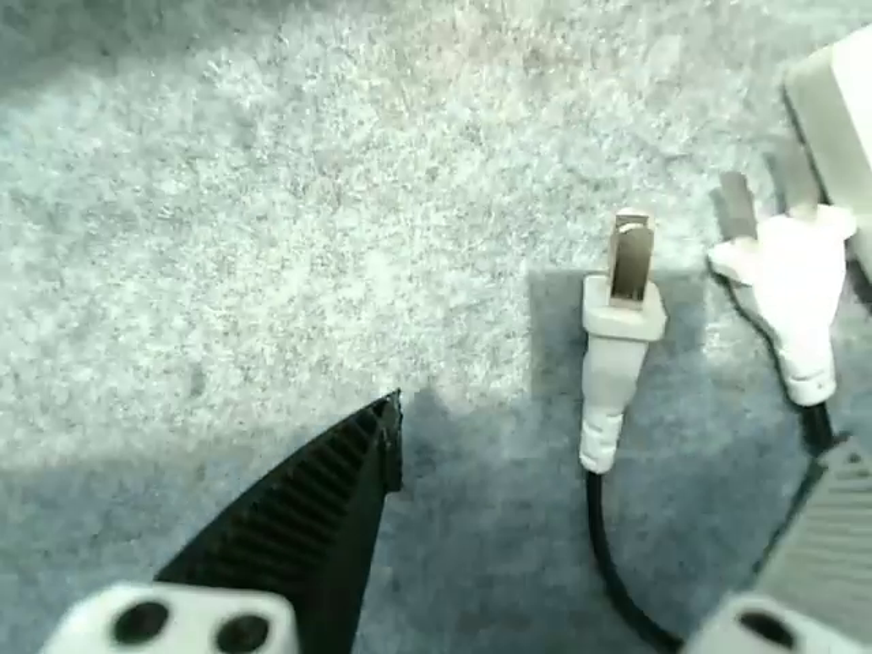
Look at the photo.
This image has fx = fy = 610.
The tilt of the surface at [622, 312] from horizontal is 10 deg.
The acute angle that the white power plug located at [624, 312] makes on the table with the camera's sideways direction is 87 deg.
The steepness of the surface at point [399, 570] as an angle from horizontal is 0 deg.
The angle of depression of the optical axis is 71 deg.
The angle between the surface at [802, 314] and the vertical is 75 deg.
